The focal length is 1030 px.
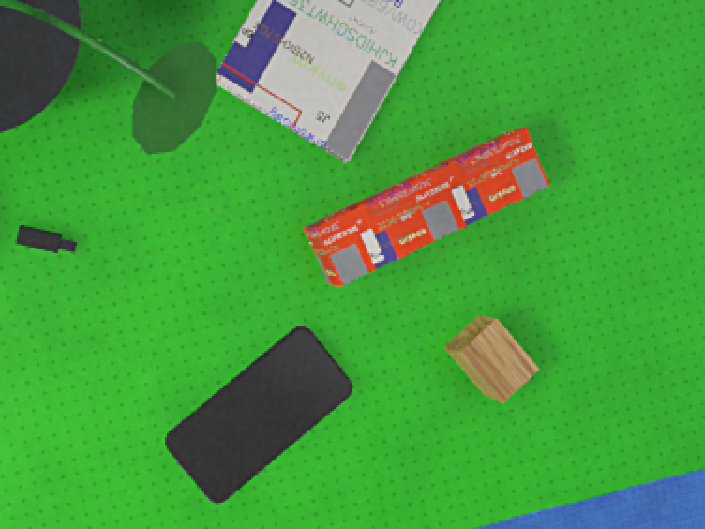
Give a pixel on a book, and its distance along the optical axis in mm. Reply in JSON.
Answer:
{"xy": [336, 19], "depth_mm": 787}

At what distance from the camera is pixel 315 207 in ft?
2.629

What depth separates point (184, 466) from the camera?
30.32 inches

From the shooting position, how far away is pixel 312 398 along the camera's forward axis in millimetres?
797

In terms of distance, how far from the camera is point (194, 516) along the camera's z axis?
78.2cm

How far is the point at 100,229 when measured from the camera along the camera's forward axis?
754mm
